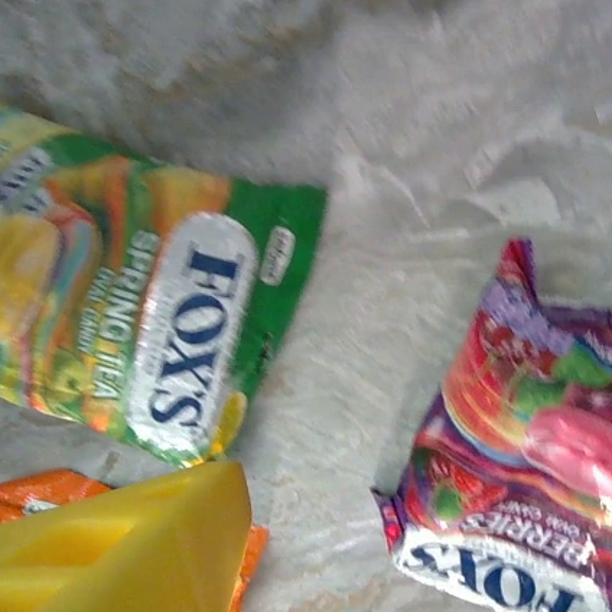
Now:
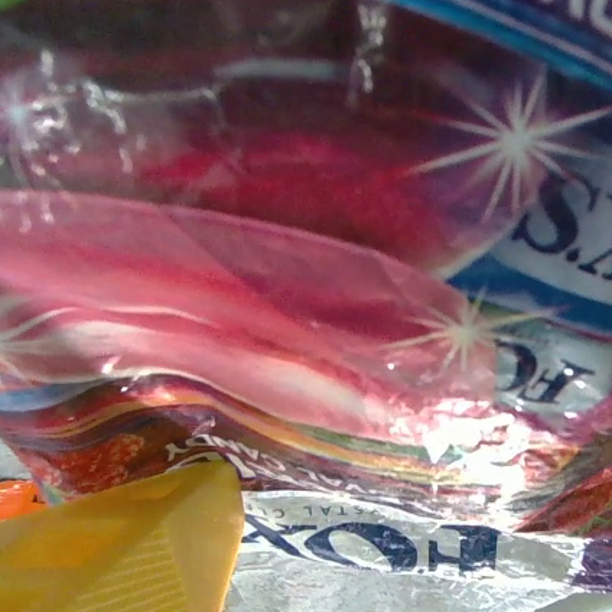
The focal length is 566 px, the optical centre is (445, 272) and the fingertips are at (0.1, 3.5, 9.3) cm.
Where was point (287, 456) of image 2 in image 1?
[557, 513]
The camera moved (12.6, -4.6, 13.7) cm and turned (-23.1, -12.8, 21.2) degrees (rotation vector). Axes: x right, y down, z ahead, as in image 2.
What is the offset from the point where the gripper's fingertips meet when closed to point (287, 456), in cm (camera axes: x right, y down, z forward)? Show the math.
Match in image 1: (557, 513)
Lens distortion: small
Corrected for the turn = (557, 513) rotated by (23.1, 12.8, -21.2) degrees = (724, 205)
Shift in x = 724 - 287 = 437 px
Pixels from centre = 724 - 445 = 279 px
Depth = (focal length * move right - pixels from centre * move ahead) / shift = (566 * 12.6 - 279 * 13.7) / 437 = (7131.6 - 3822.3) / 437 = 3309.3 / 437 = 7.6 cm
Right of the camera = (x - centre x) * depth / focal length = (287 - 445) * 7.6 / 566 = -2.1 cm
Down from the camera = (y - centre y) * depth / focal length = (456 - 272) * 7.6 / 566 = 2.5 cm
From the fingertips = (right, down, depth) - fingertips = (-2.1, 2.5, 7.6) - (0.1, 3.5, 9.3) = (-2.2, -1.0, -1.7) cm
Between the fingers? maybe
